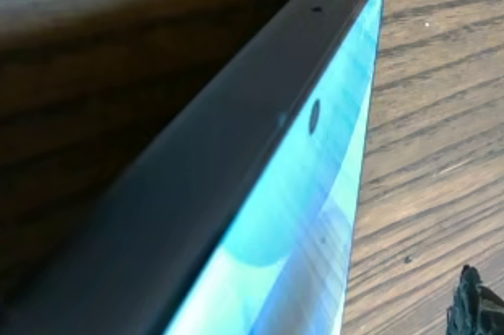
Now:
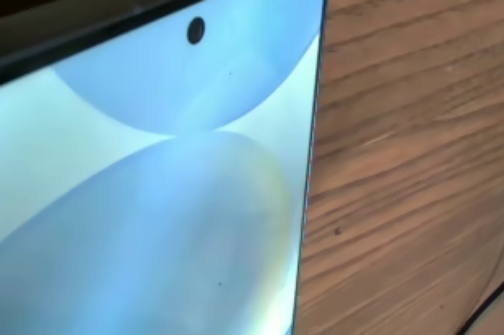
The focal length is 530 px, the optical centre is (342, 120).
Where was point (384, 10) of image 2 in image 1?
[478, 35]
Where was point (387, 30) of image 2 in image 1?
[478, 55]
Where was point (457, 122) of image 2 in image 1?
out of view
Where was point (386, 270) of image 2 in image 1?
[445, 298]
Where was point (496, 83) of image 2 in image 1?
out of view
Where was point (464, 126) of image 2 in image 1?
out of view
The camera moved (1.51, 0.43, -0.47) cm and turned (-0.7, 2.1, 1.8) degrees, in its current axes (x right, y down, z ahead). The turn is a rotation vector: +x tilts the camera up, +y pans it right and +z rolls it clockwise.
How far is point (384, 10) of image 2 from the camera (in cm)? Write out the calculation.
Same point in image 1: (478, 35)
Lens distortion: small
Without the rotation = (478, 35) rotated by (0.7, -2.1, -1.8) degrees = (455, 25)
Shift in x = 455 - 384 = 71 px
Pixels from centre = 455 - 342 = 113 px
Depth = (focal length · move right - pixels from centre · move ahead) / shift = (530 · 1.51 - 113 · (-0.47)) / 71 = (800.3 - (-53.11)) / 71 = 853.41 / 71 = 12.0 cm
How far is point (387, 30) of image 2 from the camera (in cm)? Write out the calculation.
Same point in image 1: (478, 55)
Lens distortion: small
Without the rotation = (478, 55) rotated by (0.7, -2.1, -1.8) degrees = (455, 45)
Shift in x = 455 - 387 = 68 px
Pixels from centre = 455 - 342 = 113 px
Depth = (focal length · move right - pixels from centre · move ahead) / shift = (530 · 1.51 - 113 · (-0.47)) / 68 = (800.3 - (-53.11)) / 68 = 853.41 / 68 = 12.6 cm
